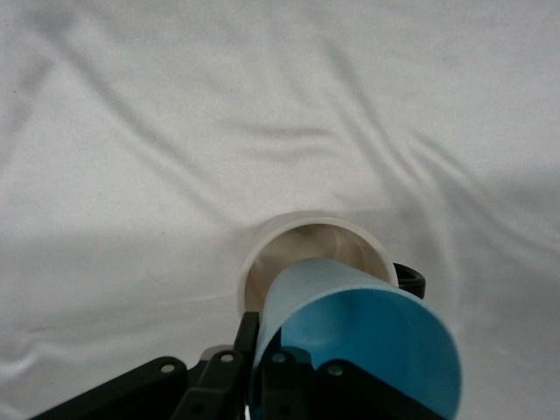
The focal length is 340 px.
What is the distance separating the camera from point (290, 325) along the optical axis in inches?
8.01

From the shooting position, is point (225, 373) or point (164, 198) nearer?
point (225, 373)

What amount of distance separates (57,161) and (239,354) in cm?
23.0

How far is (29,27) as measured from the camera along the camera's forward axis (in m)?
0.250

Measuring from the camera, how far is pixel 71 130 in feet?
0.848

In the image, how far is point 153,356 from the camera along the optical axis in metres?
0.279

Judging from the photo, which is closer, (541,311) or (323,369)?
(323,369)

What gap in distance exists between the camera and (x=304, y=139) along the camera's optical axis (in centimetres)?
27.1

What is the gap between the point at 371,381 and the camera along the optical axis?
0.342 feet

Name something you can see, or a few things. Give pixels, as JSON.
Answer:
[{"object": "mug", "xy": [315, 254]}]

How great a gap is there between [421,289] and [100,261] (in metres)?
0.242

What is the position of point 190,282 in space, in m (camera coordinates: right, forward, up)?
(-0.075, 0.275, -0.056)

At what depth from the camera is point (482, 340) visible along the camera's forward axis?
0.977ft

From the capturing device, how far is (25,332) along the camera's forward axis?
0.270 metres

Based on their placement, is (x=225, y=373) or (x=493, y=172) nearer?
(x=225, y=373)

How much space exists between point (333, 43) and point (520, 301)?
0.273 metres

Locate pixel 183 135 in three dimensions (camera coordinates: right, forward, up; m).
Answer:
(-0.078, 0.265, 0.061)

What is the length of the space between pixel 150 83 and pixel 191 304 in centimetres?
17.8
